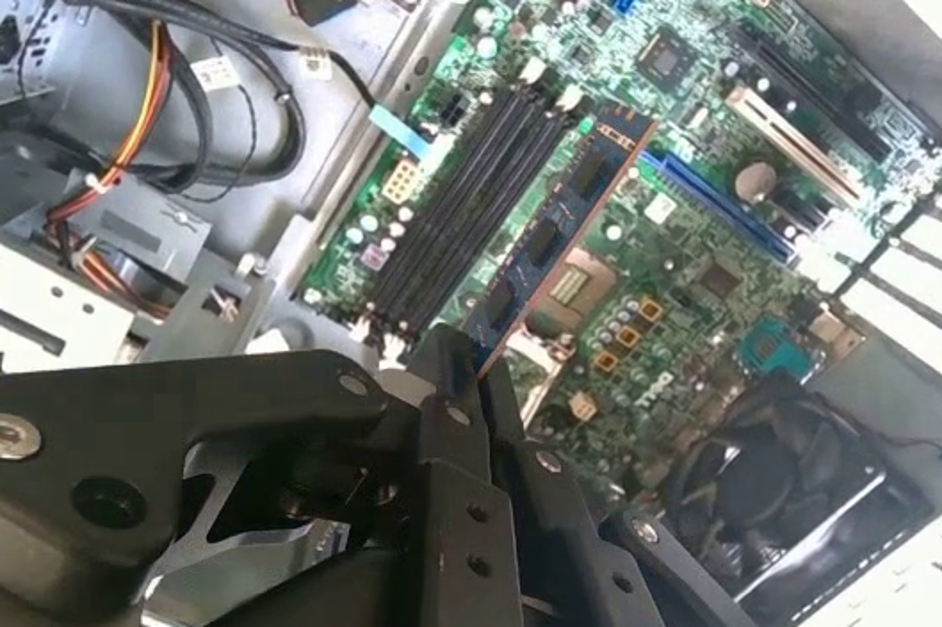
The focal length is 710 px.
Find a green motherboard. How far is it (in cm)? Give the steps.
Position in the image: (784, 162)
Endpoints: (431, 77), (853, 335)
Apparent size = √((853 − 431)² + (335 − 77)²) = 495 px
True size ≈ 25.3 cm
Depth = focal length × true size ÷ apparent size = 710 × 25.3 ÷ 495 = 36.3 cm
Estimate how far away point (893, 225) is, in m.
0.364
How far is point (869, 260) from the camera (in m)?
0.372
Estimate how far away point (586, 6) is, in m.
0.310
